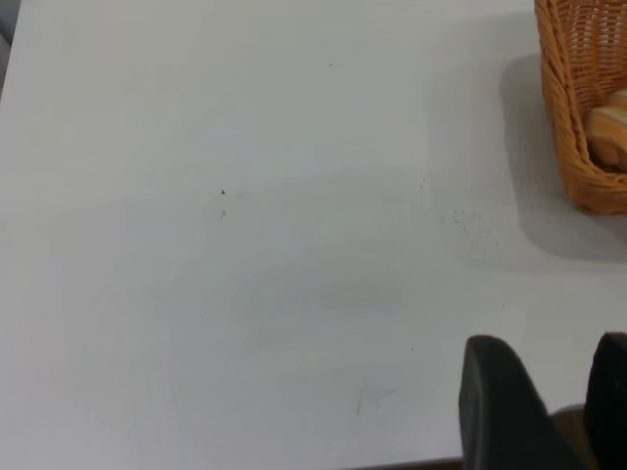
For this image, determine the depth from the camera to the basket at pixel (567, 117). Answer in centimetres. Somewhere near 40.4 cm.
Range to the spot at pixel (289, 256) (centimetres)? Maybe 47.5 cm.
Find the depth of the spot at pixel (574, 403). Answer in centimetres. I'd say 40.7 cm.
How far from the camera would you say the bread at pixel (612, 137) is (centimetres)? Roughly 44.0 cm from the viewpoint.
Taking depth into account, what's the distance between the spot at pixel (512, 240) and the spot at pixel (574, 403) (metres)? It's about 0.127 m.
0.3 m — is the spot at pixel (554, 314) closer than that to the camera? No
